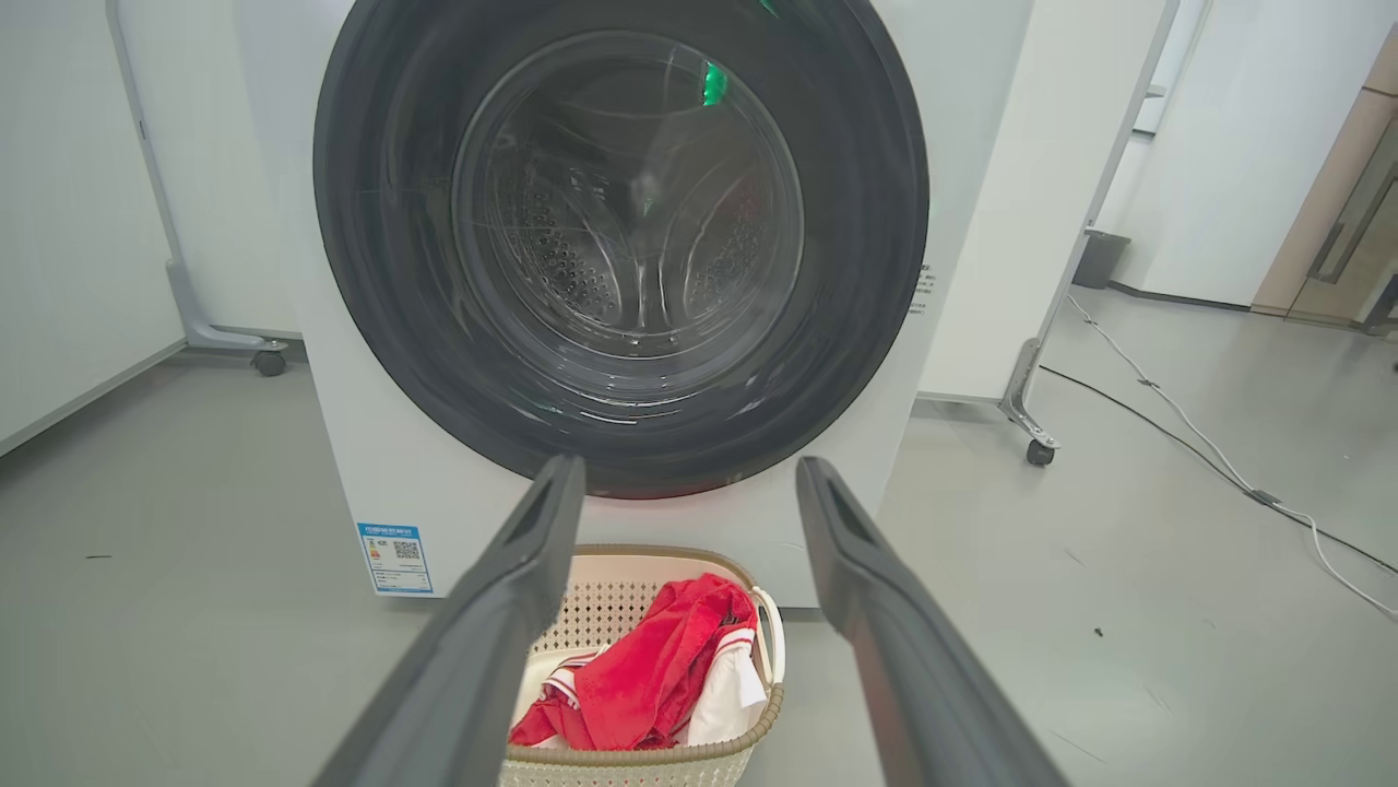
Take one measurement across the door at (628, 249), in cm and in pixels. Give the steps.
Physical size ≈ 46.3 cm
Endpoints: (327, 249), (923, 249)
Size in pixels = 923 - 327 = 596 px
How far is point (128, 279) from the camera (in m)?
0.853
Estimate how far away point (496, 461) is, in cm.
49.4
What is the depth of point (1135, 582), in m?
0.789
